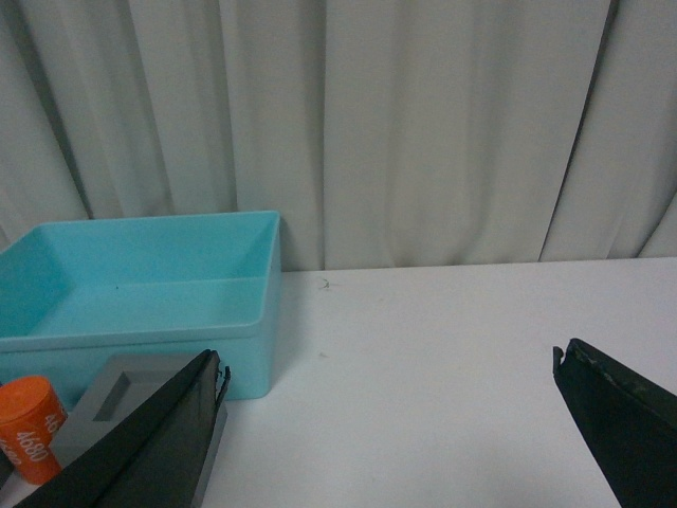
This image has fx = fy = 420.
The straight-line distance between the gripper tips and the orange cylinder is 33.4 centimeters.
